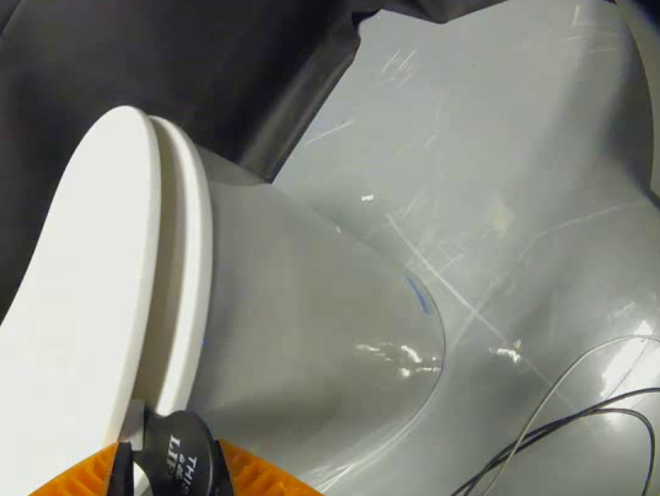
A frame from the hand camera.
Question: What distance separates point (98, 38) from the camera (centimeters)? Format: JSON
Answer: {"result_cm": 52.9}

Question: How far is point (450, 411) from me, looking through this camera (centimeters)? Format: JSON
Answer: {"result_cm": 55.0}

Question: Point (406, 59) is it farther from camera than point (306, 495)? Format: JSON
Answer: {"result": true}

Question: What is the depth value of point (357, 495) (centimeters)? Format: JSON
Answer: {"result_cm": 53.4}

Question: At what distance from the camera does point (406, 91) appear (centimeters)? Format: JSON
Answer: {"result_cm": 87.2}

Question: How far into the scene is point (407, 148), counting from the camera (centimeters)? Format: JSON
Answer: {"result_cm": 82.1}

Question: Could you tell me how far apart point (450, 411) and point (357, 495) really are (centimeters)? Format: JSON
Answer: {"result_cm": 21.3}

